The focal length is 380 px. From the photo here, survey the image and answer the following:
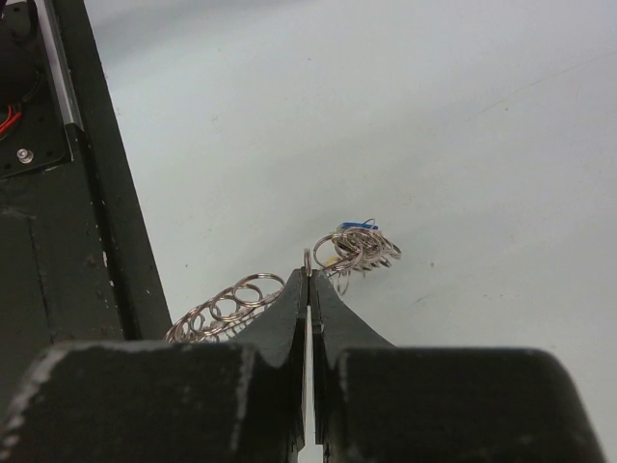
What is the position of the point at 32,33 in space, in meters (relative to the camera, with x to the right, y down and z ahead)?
(-0.298, -0.213, 0.397)

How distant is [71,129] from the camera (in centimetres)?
38.1

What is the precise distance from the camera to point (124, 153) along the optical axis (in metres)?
0.382

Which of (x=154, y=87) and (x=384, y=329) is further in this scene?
(x=154, y=87)

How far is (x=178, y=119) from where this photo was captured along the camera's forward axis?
0.391m

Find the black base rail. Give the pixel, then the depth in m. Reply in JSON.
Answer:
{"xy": [96, 193], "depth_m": 0.370}

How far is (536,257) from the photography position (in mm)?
369

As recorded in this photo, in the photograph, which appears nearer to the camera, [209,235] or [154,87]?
[209,235]

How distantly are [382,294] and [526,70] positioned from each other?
0.308 meters

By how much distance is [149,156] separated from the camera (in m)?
0.380

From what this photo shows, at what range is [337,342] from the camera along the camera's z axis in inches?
3.08

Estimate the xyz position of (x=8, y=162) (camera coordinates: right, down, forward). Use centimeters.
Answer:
(-29.7, -6.9, 36.3)

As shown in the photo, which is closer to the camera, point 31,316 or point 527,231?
point 31,316

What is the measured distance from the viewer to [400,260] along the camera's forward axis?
0.362 metres

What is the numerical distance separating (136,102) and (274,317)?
0.382m

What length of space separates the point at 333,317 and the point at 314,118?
0.335 meters

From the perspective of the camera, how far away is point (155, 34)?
415 mm

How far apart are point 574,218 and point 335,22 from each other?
1.094 ft
